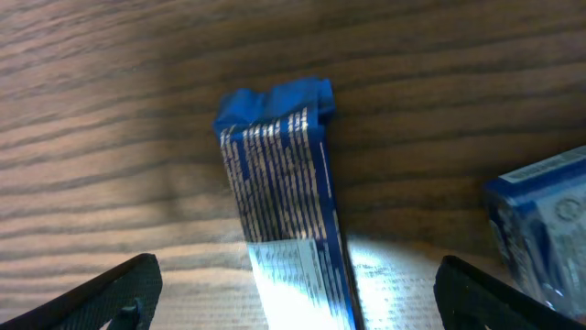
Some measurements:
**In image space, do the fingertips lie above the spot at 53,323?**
Yep

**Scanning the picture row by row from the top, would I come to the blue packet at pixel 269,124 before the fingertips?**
Yep

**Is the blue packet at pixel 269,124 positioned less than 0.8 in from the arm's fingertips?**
Nope

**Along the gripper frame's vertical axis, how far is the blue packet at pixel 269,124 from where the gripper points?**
1.8 in up

